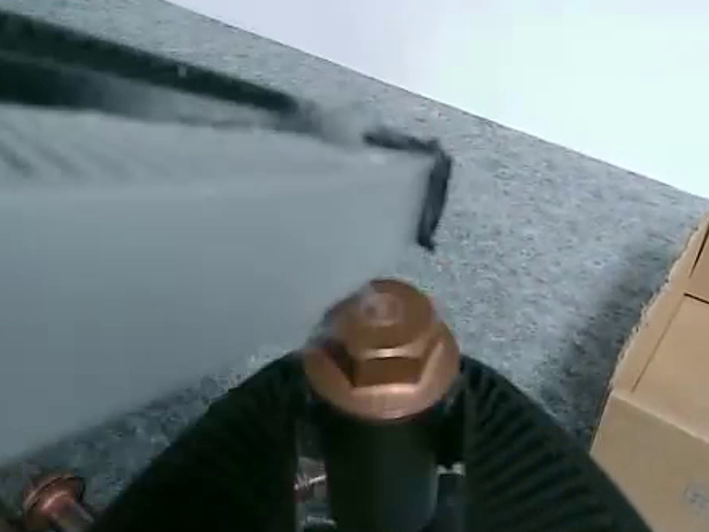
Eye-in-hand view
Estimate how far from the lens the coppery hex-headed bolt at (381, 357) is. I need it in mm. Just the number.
101
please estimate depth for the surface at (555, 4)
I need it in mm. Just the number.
438
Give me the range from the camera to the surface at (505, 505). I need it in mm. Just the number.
89
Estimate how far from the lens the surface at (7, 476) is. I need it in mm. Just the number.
248
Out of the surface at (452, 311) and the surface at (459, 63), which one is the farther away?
surface at (459, 63)
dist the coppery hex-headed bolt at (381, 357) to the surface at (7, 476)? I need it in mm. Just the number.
193
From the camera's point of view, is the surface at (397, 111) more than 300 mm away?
yes
